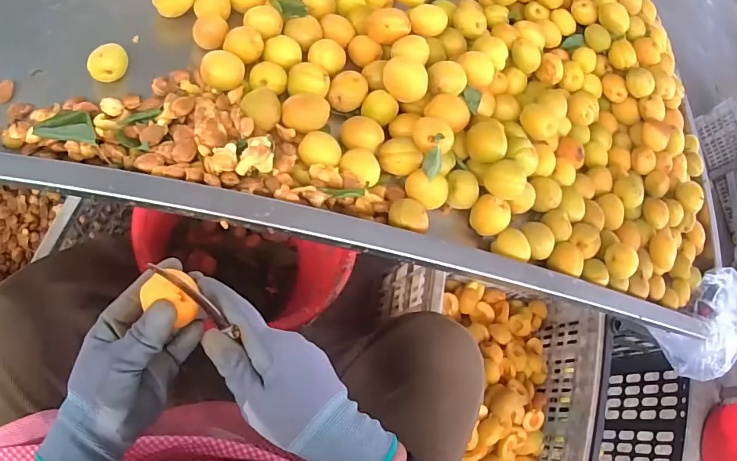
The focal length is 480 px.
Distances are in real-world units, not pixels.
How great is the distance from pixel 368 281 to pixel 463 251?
45.0 cm

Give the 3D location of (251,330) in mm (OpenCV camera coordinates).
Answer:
(-79, 67, 314)

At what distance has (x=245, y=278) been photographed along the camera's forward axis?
2.464 ft

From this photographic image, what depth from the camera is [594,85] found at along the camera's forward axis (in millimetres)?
666

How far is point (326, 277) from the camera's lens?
66.2 cm

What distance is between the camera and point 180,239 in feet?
2.46

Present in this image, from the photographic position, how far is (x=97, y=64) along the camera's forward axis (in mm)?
419

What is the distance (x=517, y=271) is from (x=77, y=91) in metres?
0.51

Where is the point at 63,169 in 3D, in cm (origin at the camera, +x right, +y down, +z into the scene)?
(-26.3, -6.3, 36.1)

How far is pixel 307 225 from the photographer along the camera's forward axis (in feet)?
1.42

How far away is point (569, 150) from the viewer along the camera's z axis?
24.49 inches

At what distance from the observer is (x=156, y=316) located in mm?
300

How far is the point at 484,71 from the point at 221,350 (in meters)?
0.44

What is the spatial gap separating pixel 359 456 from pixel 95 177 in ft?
1.03

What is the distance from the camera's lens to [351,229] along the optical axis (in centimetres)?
45.0

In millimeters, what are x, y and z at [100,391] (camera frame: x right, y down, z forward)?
(-179, 106, 274)
